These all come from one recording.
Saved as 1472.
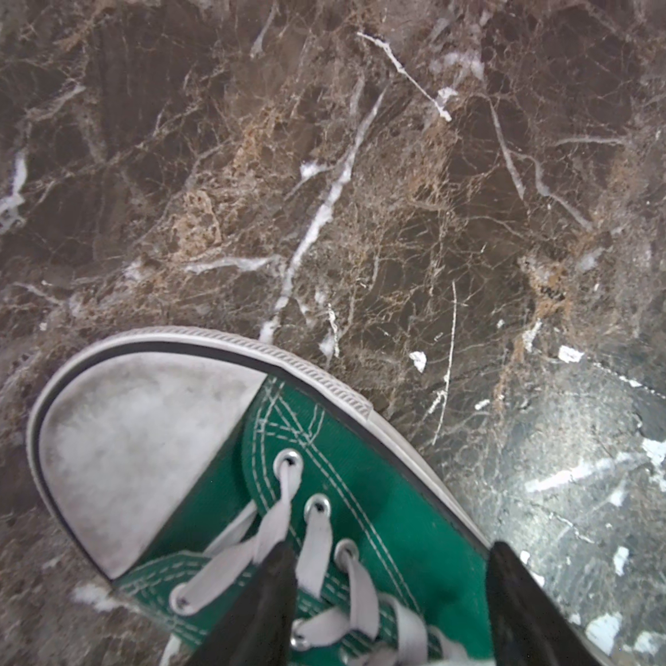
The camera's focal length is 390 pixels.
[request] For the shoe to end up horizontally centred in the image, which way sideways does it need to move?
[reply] right
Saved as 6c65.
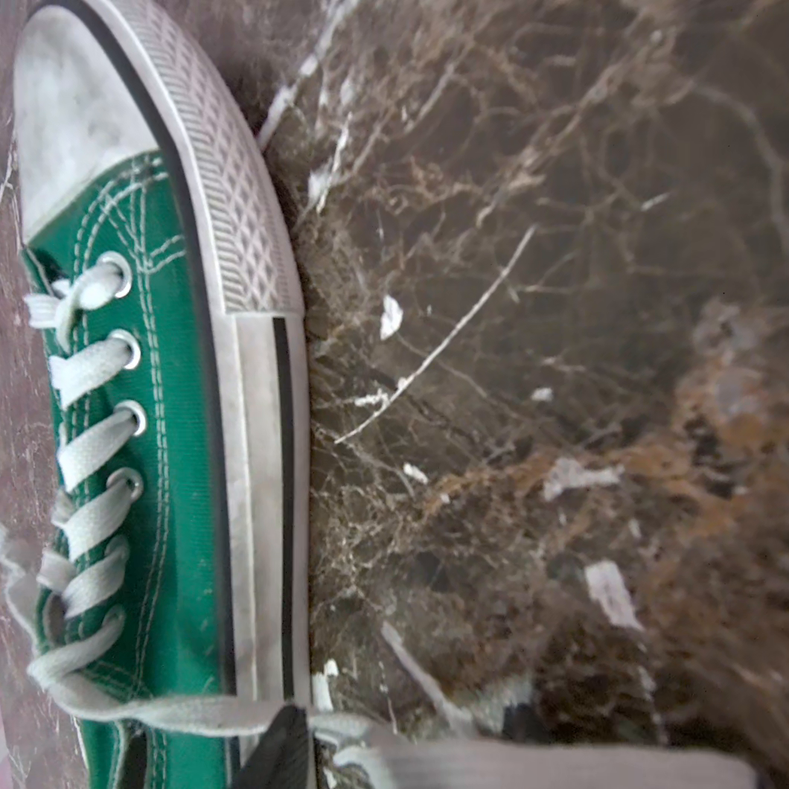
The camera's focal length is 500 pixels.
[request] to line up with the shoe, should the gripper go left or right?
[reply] left
